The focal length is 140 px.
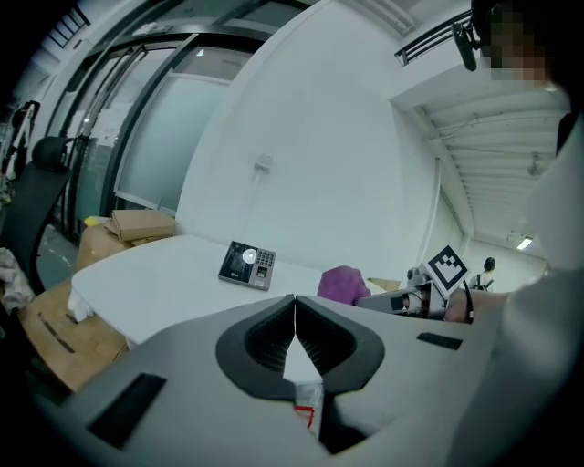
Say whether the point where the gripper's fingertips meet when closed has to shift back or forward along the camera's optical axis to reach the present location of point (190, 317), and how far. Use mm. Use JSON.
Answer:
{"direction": "forward", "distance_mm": 98}

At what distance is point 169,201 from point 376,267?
1.82 meters

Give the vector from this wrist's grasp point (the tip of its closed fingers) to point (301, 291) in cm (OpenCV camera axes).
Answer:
(2.7, 15.7, 36.3)

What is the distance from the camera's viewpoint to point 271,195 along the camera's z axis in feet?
2.46

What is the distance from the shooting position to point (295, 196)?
0.78 m

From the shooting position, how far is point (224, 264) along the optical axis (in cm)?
38.6

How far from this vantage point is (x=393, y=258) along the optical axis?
1.16m

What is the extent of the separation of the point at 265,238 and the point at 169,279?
0.54 metres

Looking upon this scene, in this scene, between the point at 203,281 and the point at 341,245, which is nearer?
the point at 203,281

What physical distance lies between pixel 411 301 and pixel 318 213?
2.369 feet

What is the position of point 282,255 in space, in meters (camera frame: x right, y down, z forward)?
(-0.057, 0.138, 0.825)

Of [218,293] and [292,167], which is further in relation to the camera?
[292,167]

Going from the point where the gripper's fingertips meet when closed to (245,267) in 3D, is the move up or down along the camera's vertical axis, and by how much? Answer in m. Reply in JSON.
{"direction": "down", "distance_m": 0.052}

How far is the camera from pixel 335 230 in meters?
0.90

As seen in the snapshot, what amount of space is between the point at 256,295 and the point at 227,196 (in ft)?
1.82

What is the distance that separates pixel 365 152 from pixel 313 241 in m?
0.76

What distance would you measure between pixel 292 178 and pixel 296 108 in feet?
1.53

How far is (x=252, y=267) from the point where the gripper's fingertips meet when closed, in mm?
329

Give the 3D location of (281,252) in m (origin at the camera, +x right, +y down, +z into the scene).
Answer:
(-0.062, 0.115, 0.821)

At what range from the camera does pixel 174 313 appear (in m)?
0.20

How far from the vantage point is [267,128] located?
2.186ft

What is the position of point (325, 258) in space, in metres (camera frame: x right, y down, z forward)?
(0.228, 0.173, 0.912)

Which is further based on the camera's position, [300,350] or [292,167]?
[292,167]

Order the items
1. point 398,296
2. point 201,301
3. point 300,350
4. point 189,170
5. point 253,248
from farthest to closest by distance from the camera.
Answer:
point 189,170 → point 253,248 → point 201,301 → point 300,350 → point 398,296

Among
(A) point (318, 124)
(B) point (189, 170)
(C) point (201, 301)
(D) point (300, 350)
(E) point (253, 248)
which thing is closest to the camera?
(D) point (300, 350)

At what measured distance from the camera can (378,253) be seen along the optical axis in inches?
41.99

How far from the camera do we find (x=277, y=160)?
72.2cm
